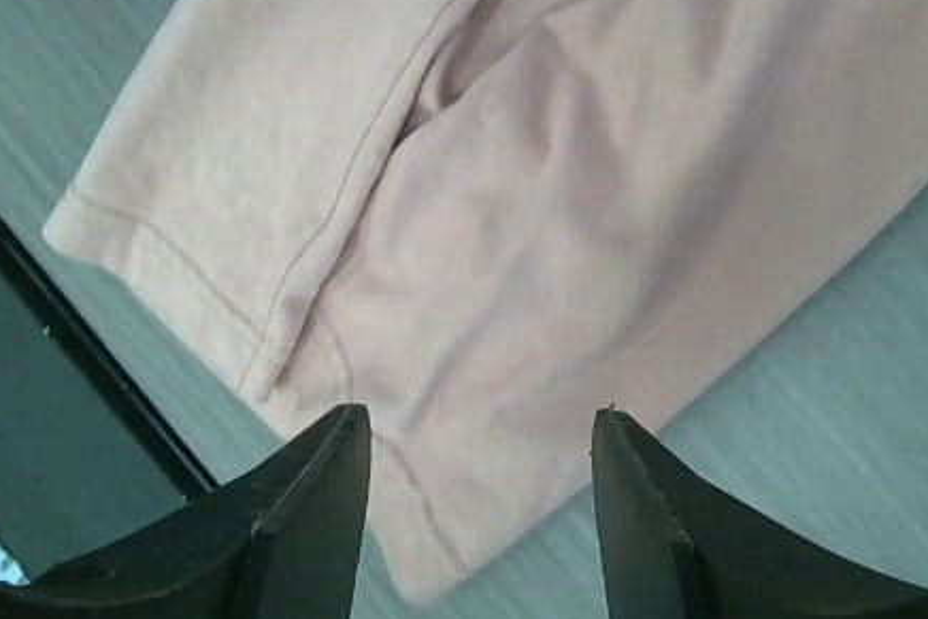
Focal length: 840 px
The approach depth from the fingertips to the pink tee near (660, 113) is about 0.112 m.
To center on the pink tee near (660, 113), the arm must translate right.
